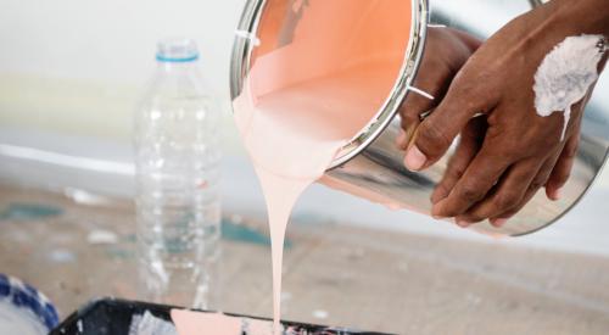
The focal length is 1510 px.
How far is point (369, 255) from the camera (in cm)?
121.9
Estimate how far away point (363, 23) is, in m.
0.837
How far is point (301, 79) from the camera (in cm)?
85.1
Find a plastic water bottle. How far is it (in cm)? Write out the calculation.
Pixel: (178, 183)
Opposite edges: (176, 39), (180, 305)
Apparent size = √((180 − 176)² + (305 − 39)²) = 266 px
Actual size ≈ 21.5 cm
Distance = focal length × actual size ÷ apparent size = 1510 × 21.5 ÷ 266 = 122.0 cm
